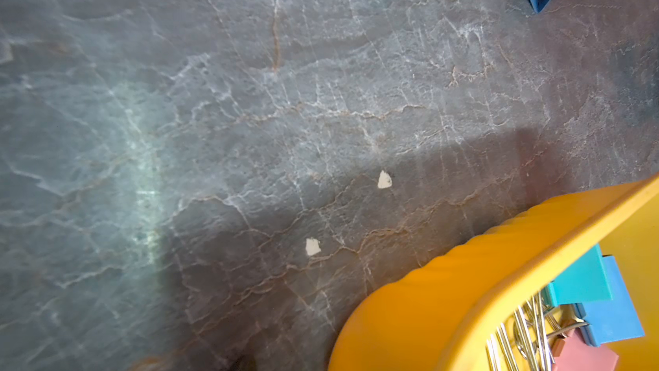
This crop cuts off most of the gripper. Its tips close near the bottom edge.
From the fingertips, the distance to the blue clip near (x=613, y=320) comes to 19cm.
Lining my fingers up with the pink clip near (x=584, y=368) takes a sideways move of 16cm to the right.
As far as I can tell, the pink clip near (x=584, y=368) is 17cm from the camera.
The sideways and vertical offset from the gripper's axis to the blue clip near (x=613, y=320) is 17cm to the right and 4cm down.
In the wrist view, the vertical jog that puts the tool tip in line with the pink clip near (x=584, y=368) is 7cm down.
